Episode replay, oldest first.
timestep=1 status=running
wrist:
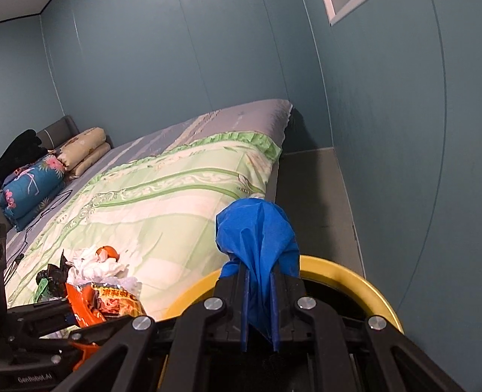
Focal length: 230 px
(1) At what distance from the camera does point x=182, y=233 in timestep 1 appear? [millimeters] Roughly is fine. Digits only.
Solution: 420
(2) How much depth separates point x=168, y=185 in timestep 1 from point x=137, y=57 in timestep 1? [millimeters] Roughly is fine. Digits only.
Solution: 932
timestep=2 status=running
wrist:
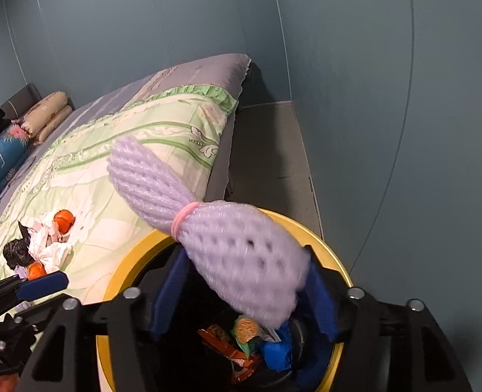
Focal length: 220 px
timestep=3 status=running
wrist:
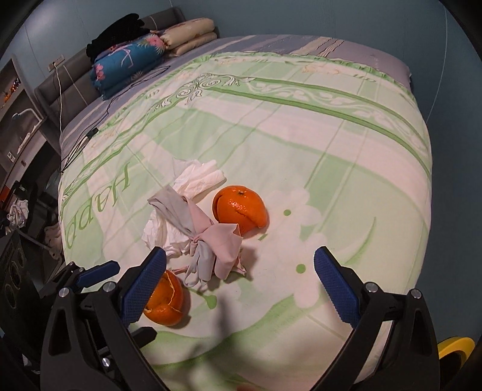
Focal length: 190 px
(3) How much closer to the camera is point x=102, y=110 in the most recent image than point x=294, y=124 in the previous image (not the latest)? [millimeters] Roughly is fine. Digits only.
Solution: 496
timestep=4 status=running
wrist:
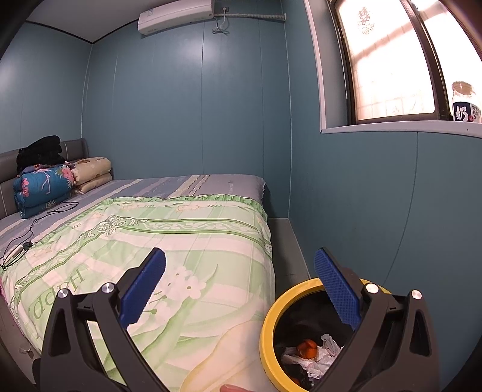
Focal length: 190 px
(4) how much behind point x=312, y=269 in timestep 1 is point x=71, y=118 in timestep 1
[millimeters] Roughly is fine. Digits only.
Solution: 1796
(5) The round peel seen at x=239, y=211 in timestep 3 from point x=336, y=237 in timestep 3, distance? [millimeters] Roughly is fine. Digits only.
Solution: 100
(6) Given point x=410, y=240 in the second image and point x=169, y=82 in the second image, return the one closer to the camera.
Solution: point x=410, y=240 in the second image
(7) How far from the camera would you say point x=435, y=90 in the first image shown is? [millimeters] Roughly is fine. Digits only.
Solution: 160
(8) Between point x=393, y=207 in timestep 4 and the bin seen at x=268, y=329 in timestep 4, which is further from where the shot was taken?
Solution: point x=393, y=207 in timestep 4
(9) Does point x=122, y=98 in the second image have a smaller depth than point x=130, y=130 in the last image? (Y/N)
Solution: Y
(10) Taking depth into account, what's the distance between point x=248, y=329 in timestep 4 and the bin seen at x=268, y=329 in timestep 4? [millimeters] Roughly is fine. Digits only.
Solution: 52
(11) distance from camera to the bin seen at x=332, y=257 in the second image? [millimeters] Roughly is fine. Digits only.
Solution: 193
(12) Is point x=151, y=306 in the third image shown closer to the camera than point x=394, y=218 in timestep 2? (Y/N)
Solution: Y
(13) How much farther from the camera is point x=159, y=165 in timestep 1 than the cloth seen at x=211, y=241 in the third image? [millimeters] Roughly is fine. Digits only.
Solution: 643
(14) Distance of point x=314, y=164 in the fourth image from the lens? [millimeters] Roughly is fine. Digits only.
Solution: 1042
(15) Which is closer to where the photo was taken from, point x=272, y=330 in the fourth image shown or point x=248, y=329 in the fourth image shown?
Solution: point x=272, y=330 in the fourth image shown
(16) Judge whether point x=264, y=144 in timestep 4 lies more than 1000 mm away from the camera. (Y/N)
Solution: Y
